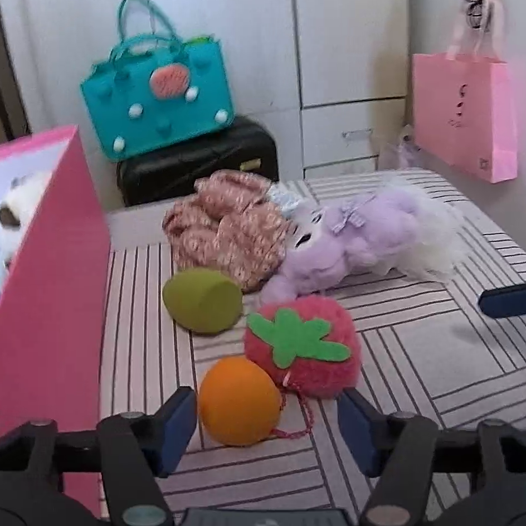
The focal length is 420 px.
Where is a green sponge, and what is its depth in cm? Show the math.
Position in the image: (203, 300)
Edges: (162, 301), (242, 301)
Apparent size = 242 − 162 = 80 px
True size ≈ 5.0 cm
Distance = focal length × true size ÷ apparent size = 420 × 5.0 ÷ 80 = 26.2 cm
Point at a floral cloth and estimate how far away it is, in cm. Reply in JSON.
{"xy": [228, 229], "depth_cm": 27.8}
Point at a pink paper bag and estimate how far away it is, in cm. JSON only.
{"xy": [465, 115], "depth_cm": 76.6}
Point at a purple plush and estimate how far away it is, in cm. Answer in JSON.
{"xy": [351, 240], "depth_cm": 24.5}
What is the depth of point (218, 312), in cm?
25.1
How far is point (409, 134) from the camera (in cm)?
108.9
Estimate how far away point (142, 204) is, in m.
0.844
